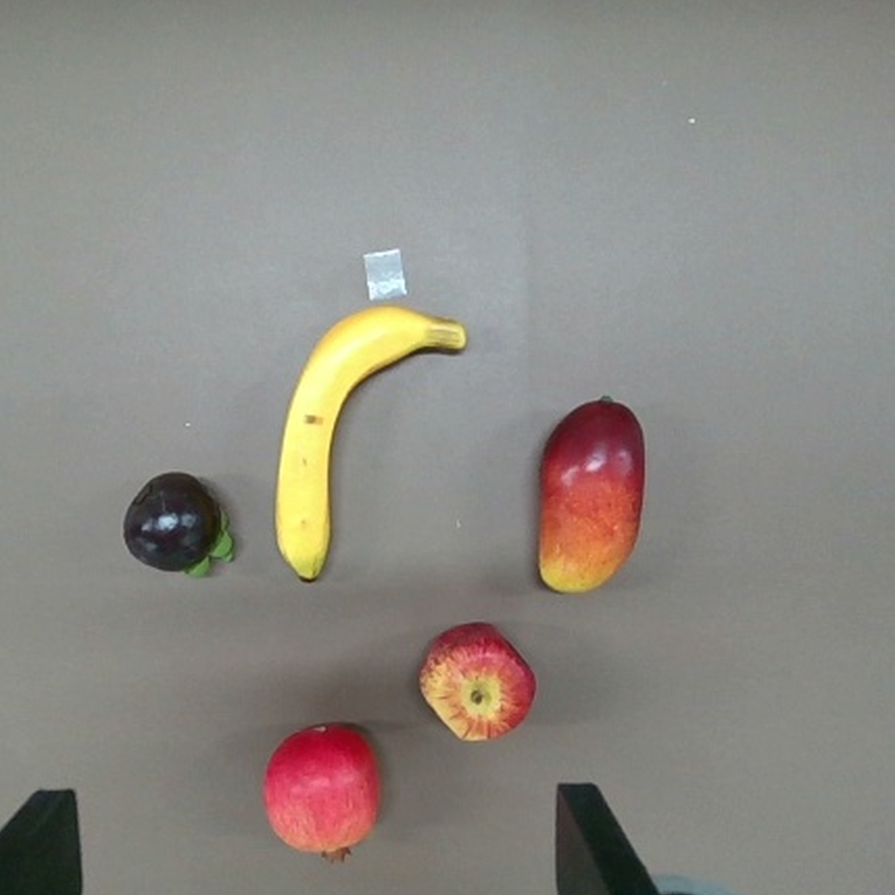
For a straight-on approach to the banana at column 378, row 334, what lateral and vertical repositioning does the gripper need first? -> Right: 1.3 cm / up: 13.3 cm
Is the pomegranate at column 322, row 781 sitting left or right of the fingertips? -> Left
Moving forward 10 cm along where it's aimed, does the hand stay short of the banana at column 378, row 334? True or false? -> True
How far off is the pomegranate at column 322, row 781 from whoever took this picture? -> 49.9 cm
